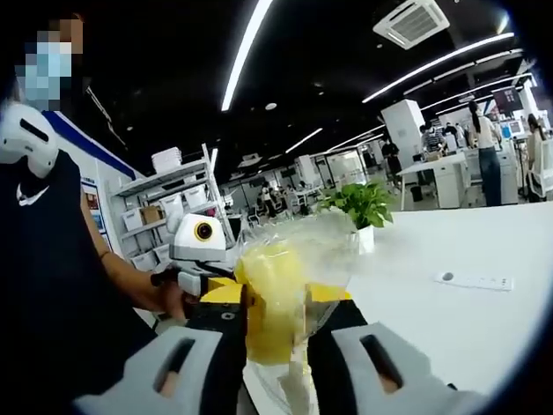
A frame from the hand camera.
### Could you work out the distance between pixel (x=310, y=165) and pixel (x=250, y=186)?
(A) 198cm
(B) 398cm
(A)

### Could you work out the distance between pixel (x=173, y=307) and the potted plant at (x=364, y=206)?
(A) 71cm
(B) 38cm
(A)

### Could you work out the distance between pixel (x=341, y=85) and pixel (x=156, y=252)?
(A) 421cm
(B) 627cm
(A)

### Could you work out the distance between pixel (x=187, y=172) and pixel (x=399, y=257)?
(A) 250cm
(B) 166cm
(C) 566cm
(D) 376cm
(A)

